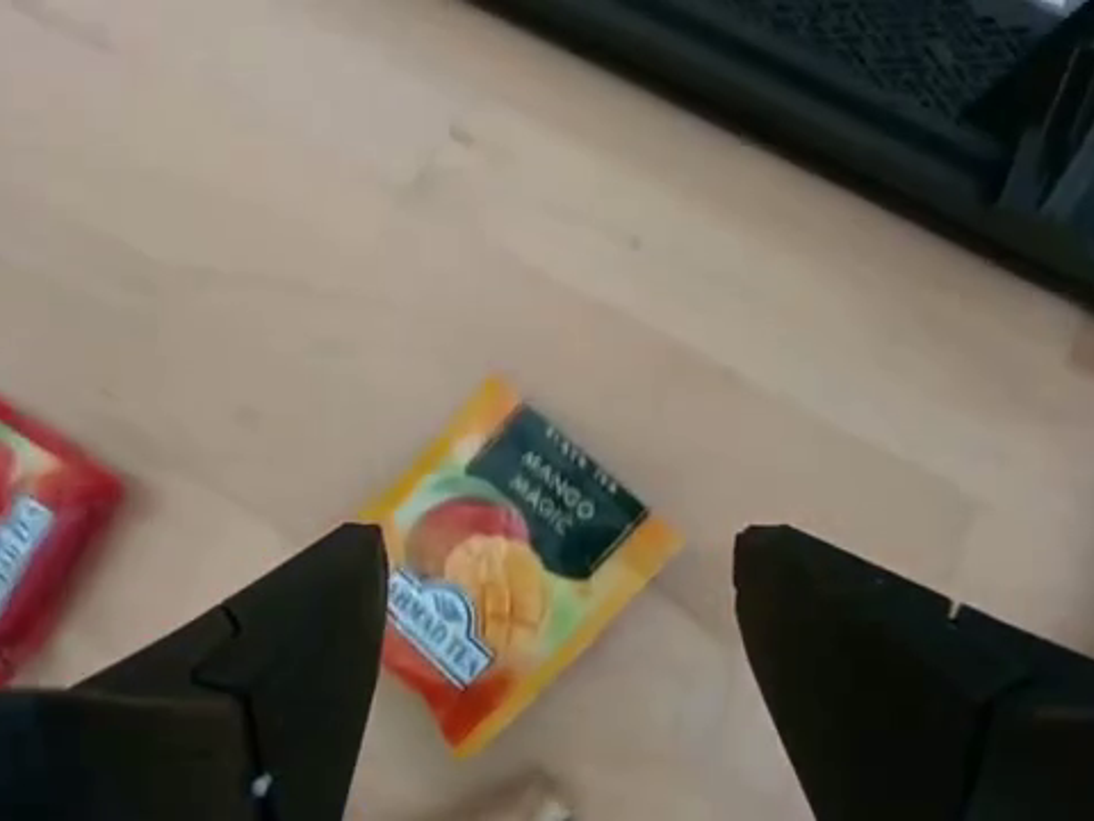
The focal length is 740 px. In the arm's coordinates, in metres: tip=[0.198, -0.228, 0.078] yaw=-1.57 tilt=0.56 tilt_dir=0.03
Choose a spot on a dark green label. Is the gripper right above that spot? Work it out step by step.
Dark green label: at (580, 509)
Spot straight below the gripper: (536, 550)
Error right in the image ≈ 0.011 m
Error up in the image ≈ 0.010 m
Image right, in the arm's axes = (cos(yaw), sin(yaw)) = (cos(-1.57), sin(-1.57)) = (0.001, -1.000)
Image up, in the arm's axes = (-sin(yaw), cos(yaw)) = (1.000, 0.001)
Move = error right * image right + error up * image up = 0.011 * (0.001, -1.000) + 0.010 * (1.000, 0.001) = (0.010, -0.011) m
Target = tip + move = (0.198, -0.228) + (0.010, -0.011) = (0.208, -0.239) m
Length of the move = sqrt(0.010^2 + (-0.011)^2) = 0.015 m
Lined up (within 0.02 m)? 0.015 < 0.02, so yes
